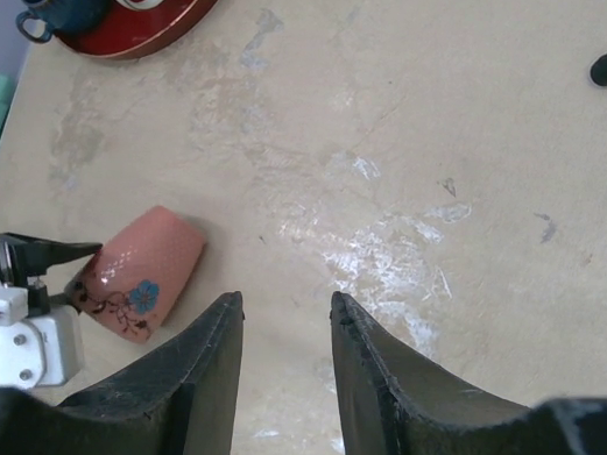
Would turning the camera to the left make the red plate seen at (132, 32) drift toward the edge of the frame?
Answer:
No.
A hand reaching in from which edge of the photo is more likely to knock the red plate seen at (132, 32), left or right?
Answer:
Left.
